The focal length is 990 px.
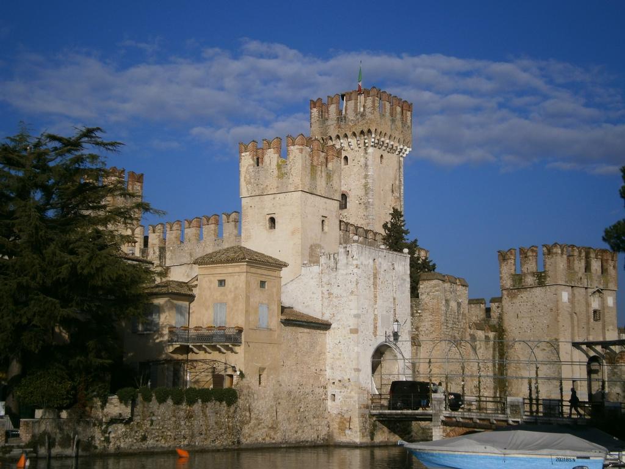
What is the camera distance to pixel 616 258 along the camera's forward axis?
162 ft

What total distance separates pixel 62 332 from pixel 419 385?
1406 cm

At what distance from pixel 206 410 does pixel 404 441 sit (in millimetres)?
9825

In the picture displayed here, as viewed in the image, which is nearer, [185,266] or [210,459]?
[210,459]

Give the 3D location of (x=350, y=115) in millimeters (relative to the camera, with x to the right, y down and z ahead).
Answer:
(2330, -7289, 60188)

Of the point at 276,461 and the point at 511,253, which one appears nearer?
the point at 276,461

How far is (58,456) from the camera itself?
101 ft

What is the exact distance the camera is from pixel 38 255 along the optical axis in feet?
101

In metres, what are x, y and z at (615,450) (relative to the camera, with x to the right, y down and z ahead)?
(8.67, 6.19, 28.20)

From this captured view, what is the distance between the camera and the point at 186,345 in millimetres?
36969

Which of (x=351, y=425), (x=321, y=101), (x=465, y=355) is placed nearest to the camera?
(x=351, y=425)

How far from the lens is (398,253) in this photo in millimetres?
42906

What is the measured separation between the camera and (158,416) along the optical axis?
33188 millimetres

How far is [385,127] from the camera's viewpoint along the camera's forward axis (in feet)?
197

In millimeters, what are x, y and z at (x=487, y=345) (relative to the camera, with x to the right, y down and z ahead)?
(8460, 5341, 47500)

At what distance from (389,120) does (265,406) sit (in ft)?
92.9

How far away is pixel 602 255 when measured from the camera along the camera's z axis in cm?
4869

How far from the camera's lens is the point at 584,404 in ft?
125

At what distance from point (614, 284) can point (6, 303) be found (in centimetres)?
3053

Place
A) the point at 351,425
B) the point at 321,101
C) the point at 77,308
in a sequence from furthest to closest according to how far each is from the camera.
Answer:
1. the point at 321,101
2. the point at 351,425
3. the point at 77,308

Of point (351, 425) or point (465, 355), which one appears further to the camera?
point (465, 355)

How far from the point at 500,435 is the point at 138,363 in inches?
601

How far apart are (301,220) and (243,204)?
3336 mm
